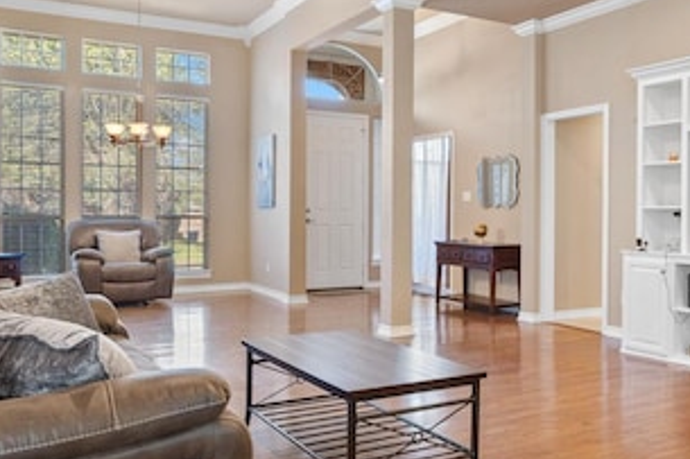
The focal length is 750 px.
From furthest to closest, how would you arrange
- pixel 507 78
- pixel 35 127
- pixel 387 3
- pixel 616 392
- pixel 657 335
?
pixel 35 127
pixel 507 78
pixel 387 3
pixel 657 335
pixel 616 392

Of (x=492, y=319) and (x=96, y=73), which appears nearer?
(x=492, y=319)

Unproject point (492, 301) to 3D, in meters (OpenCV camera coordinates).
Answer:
(1.52, 0.75, 7.56)

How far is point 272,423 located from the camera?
370cm

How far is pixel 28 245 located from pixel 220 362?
15.4 ft

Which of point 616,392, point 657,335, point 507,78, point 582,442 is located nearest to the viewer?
point 582,442

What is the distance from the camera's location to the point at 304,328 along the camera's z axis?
7.00 metres

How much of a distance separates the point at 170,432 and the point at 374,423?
1982 millimetres

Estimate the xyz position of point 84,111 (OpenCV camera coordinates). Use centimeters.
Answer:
(-299, -139, 938)

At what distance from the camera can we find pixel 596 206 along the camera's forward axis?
7.27 metres

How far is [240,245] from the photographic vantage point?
33.3ft

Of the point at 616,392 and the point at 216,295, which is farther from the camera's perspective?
the point at 216,295

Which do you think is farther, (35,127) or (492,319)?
(35,127)

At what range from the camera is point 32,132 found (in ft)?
30.2

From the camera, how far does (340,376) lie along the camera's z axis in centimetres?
301

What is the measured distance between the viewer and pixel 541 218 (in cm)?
713

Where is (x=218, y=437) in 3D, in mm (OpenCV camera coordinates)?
(-314, 536, 2020)

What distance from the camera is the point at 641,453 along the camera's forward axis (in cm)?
325

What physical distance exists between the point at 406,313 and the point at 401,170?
126 cm

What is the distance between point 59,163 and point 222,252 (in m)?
2.14

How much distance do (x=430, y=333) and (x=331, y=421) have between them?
2882 millimetres

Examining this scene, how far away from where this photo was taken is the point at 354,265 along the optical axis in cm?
1026

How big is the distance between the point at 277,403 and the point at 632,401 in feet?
6.60
